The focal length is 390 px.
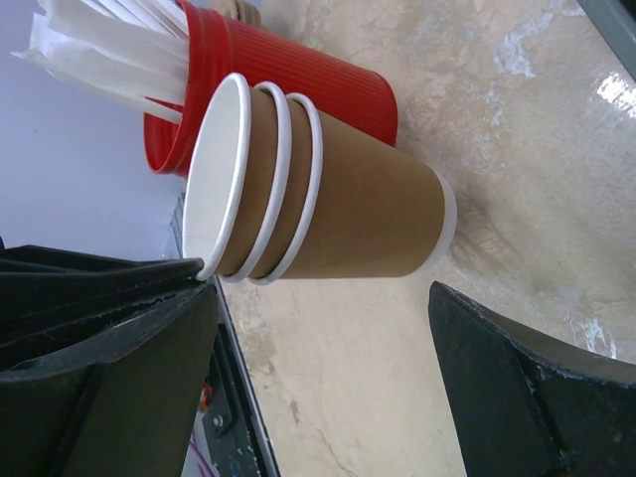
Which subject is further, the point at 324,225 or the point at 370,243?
the point at 370,243

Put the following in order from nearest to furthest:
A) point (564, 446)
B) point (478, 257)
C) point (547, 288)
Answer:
point (564, 446), point (547, 288), point (478, 257)

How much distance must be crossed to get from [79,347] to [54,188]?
62.0 cm

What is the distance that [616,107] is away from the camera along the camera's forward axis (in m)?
0.18

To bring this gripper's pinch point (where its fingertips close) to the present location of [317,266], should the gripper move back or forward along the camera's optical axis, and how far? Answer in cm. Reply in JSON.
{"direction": "forward", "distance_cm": 2.3}

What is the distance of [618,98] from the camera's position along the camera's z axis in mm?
179

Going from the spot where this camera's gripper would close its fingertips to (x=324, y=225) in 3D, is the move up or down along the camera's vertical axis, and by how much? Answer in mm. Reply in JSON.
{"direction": "up", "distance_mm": 26}

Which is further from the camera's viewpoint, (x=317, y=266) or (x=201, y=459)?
(x=201, y=459)

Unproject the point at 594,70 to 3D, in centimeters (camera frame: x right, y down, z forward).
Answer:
(13.0, -8.5, 18.7)

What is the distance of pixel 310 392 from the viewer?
0.37 meters

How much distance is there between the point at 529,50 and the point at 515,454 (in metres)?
0.21

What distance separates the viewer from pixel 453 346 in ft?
0.39

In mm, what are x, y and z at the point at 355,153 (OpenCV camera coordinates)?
(12, -38, 165)

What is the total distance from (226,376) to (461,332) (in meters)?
0.46

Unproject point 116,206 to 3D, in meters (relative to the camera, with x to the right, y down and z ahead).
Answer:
(-0.351, -0.064, 0.651)

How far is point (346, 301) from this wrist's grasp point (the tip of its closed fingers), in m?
0.19

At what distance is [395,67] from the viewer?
11.51 inches

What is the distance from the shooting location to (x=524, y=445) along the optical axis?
0.08m

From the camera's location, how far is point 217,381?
0.52 m

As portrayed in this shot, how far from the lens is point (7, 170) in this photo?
0.54 m

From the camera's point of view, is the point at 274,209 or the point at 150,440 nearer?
the point at 150,440

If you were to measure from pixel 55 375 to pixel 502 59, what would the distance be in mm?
254

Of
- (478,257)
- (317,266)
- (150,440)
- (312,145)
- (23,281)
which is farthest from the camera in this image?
(478,257)

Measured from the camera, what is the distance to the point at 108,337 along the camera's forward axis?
3.58 inches

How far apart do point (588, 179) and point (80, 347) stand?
0.22 m

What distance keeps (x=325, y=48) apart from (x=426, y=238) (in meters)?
0.25

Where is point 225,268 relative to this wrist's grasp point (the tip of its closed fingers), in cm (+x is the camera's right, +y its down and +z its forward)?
(-3.7, -0.9, 0.0)
